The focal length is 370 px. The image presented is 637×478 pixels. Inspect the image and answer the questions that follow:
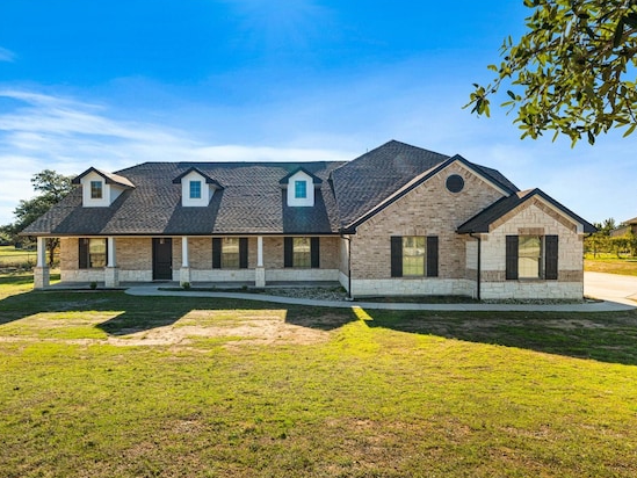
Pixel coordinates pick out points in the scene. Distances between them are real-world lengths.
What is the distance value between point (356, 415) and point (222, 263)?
16.4 m

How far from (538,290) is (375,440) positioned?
13.9 metres

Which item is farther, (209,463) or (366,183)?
(366,183)

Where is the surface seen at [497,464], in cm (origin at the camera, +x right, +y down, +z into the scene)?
(200, 253, 427)

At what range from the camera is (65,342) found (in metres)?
9.14

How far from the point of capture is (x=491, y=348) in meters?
9.05

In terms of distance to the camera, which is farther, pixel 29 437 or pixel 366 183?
pixel 366 183

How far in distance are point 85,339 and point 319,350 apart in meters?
6.18

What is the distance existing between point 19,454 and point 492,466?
5500 mm

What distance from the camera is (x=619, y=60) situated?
411 cm

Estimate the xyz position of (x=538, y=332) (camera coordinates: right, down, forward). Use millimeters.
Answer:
(6148, 2608, 10738)

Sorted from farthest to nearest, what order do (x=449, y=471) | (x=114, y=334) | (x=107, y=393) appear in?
(x=114, y=334) → (x=107, y=393) → (x=449, y=471)

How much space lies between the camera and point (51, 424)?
196 inches

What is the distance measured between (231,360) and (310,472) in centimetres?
421

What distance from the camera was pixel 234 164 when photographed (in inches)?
1001

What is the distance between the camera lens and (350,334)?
10.3m

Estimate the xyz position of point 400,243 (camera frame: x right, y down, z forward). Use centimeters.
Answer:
(364, 17, 1683)

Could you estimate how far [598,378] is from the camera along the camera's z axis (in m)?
7.06

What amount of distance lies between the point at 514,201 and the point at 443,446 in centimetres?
1372

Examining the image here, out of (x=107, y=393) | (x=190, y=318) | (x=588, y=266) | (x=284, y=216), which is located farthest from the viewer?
(x=588, y=266)

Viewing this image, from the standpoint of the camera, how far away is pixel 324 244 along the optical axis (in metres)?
20.7

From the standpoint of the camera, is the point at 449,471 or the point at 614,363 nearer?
the point at 449,471

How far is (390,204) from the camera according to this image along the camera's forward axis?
16622 mm
